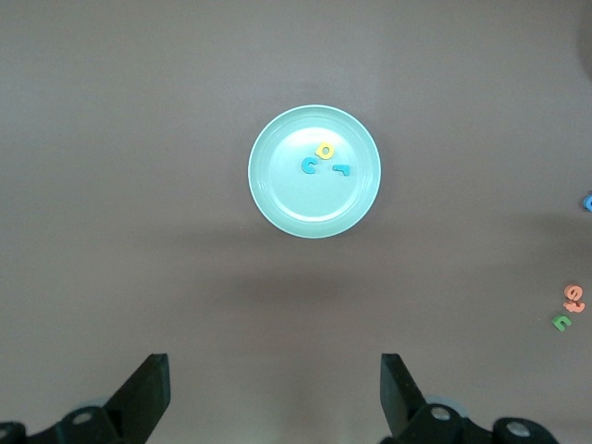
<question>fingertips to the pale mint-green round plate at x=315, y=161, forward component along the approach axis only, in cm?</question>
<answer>39.4cm ahead.</answer>
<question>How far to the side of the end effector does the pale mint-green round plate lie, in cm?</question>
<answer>For the pale mint-green round plate: 3.5cm to the right.</answer>
